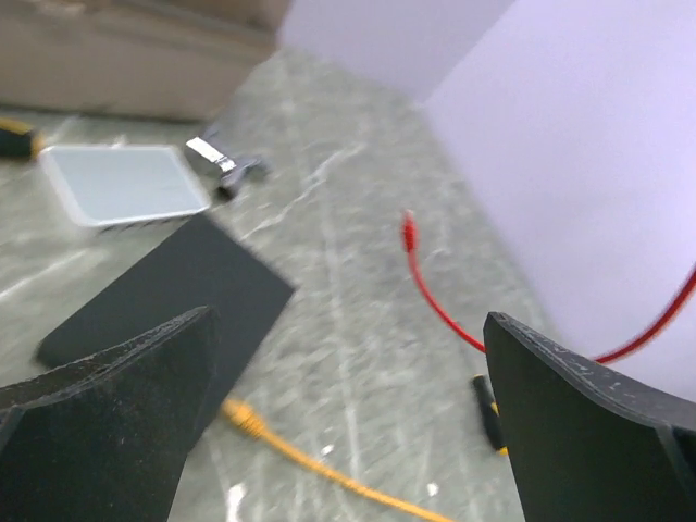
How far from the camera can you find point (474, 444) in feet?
1.47

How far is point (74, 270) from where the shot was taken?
1.026 feet

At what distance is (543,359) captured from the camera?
10.0 cm

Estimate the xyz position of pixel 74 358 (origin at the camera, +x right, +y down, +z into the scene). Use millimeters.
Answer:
(-146, 52, 256)

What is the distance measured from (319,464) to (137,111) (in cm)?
33.0

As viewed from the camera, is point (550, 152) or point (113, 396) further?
point (550, 152)

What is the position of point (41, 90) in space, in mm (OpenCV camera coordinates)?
(-221, -123, 347)

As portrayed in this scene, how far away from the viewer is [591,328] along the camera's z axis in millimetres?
739

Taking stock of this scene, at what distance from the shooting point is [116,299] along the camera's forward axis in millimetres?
290

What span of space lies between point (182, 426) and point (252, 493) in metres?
0.20

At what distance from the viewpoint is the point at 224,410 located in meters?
0.30

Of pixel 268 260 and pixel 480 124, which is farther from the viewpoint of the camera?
pixel 480 124

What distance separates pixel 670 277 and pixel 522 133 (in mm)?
339

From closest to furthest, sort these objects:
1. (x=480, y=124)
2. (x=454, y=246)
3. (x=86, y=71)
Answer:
(x=86, y=71)
(x=454, y=246)
(x=480, y=124)

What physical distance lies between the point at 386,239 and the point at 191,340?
0.45 meters

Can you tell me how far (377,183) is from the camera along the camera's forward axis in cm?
64.4

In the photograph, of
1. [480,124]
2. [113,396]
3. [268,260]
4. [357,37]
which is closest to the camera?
[113,396]

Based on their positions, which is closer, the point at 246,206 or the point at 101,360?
the point at 101,360

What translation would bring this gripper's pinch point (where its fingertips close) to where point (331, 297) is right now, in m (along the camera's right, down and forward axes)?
(-0.016, 0.016, 0.300)

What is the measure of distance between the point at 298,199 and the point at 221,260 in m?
0.17

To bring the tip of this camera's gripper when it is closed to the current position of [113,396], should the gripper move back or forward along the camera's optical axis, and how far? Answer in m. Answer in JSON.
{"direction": "back", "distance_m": 0.057}

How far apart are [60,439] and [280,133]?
520 mm

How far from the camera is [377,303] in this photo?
19.19 inches

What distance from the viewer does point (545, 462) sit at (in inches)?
3.85

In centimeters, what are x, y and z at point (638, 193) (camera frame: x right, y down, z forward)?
(43.9, -10.3, 68.6)

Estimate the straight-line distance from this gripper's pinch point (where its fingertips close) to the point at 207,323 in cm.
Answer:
4.3

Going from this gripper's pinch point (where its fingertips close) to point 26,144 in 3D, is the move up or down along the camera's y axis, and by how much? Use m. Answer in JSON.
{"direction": "up", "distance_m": 0.097}
